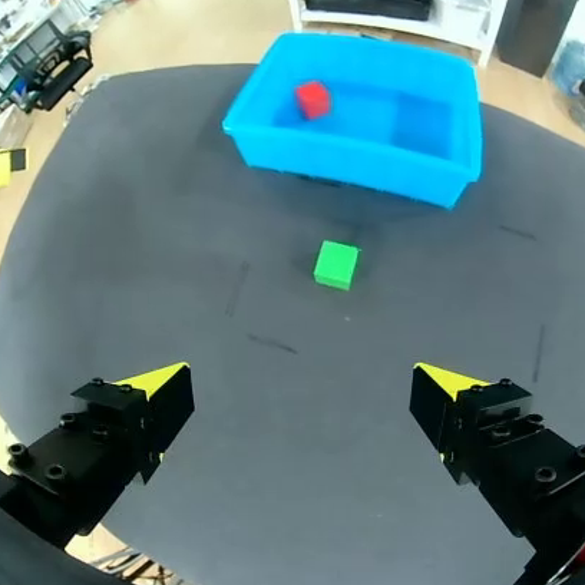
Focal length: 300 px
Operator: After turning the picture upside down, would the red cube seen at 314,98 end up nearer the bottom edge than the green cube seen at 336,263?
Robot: yes
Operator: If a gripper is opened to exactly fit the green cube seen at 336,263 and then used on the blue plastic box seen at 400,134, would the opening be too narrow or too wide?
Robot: too narrow
